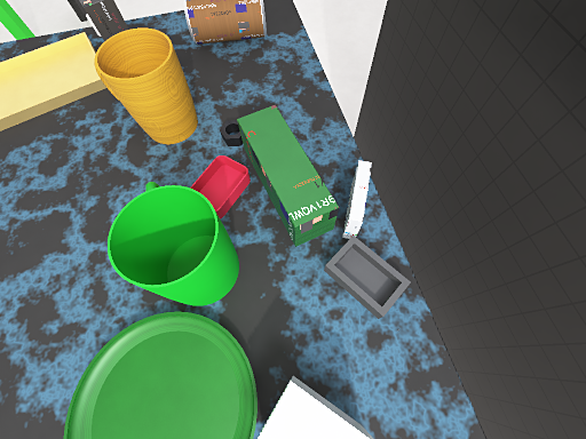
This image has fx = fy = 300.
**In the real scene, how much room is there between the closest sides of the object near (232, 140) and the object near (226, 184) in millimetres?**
31 mm

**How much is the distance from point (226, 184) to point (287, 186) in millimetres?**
111 mm

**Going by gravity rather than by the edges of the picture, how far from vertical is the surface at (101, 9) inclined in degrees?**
0 degrees

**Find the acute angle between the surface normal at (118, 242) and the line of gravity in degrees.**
90 degrees

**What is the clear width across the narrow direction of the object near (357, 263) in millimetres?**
35 mm

